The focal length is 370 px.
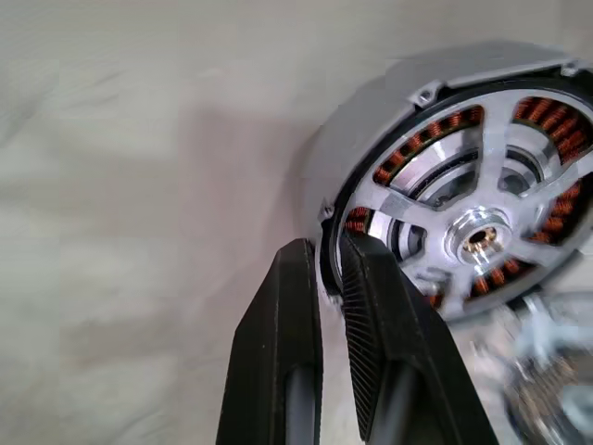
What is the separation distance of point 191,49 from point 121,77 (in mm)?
18

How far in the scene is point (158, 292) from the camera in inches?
4.22

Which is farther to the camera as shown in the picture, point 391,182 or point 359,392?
point 391,182

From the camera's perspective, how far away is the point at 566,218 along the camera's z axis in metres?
0.113

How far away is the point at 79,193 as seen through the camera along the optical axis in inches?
3.54

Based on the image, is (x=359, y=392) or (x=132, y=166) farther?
(x=132, y=166)

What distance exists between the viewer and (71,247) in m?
0.093

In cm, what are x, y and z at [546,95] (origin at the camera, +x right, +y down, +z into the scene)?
(6.3, -3.1, 8.9)

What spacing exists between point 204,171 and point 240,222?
0.018m

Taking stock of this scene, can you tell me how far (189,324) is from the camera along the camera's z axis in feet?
0.374

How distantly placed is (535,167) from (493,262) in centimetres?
3.2

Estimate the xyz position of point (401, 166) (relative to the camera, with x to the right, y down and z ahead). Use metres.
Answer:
(0.030, -0.015, 0.099)

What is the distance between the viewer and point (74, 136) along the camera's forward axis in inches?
3.37

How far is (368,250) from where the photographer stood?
0.265 ft

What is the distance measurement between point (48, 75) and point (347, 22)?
7.7 cm

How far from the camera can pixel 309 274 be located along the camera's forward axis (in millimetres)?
76

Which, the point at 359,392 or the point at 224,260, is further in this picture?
the point at 224,260

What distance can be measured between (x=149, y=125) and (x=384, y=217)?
0.223ft

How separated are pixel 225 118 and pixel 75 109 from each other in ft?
0.116

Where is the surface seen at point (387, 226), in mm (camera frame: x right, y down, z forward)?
(28, 1, 107)

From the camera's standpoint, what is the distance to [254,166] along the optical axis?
10.5 centimetres
